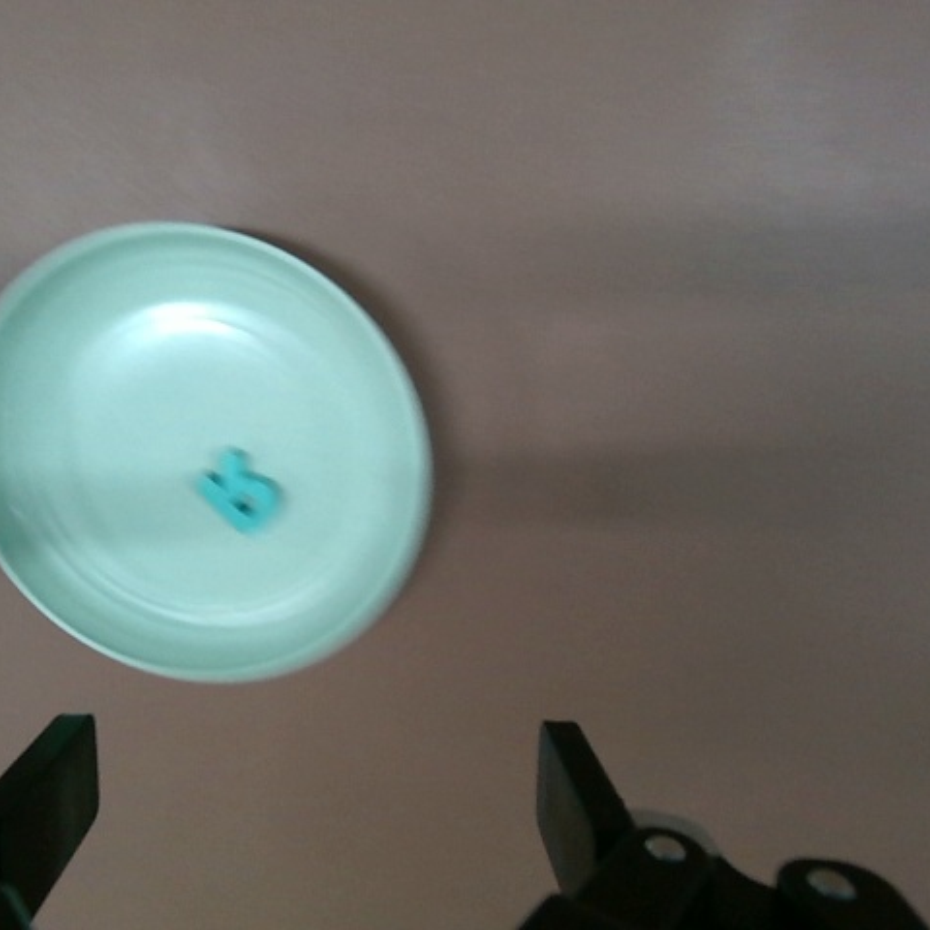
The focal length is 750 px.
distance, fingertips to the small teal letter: 7.0 in
